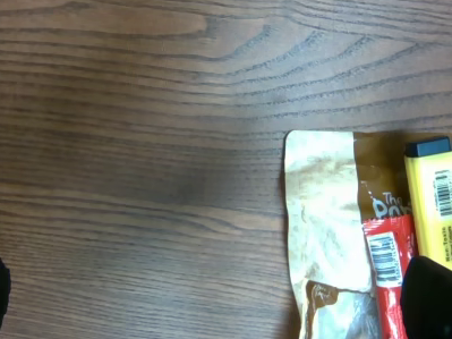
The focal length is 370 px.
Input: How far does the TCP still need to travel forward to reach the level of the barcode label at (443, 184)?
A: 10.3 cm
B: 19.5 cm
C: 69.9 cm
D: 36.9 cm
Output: A
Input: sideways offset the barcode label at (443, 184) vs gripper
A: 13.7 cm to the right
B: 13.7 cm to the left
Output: A
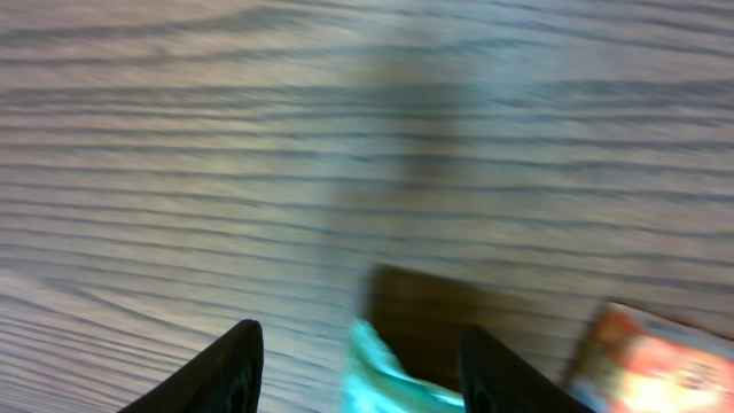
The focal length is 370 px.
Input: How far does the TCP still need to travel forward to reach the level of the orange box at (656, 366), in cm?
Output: 1.2 cm
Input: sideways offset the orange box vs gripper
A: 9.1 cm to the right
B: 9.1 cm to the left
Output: A
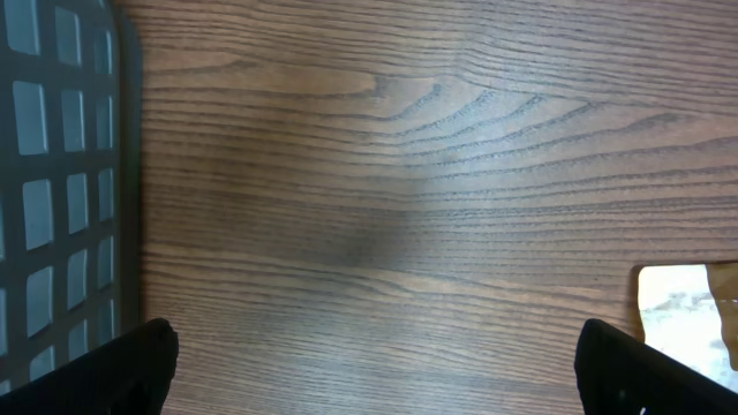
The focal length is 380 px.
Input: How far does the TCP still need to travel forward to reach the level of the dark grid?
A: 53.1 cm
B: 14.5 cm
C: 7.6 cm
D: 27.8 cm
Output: C
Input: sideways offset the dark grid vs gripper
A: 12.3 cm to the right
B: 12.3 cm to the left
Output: B
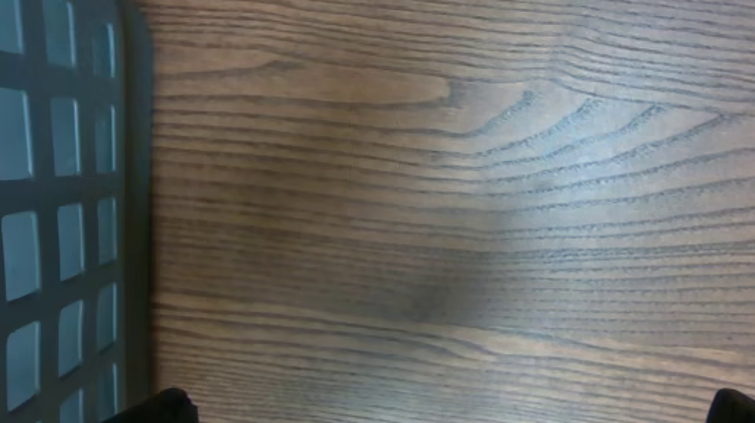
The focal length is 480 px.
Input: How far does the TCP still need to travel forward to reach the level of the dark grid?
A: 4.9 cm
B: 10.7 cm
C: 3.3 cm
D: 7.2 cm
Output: D
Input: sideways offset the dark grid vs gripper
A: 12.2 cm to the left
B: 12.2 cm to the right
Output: A
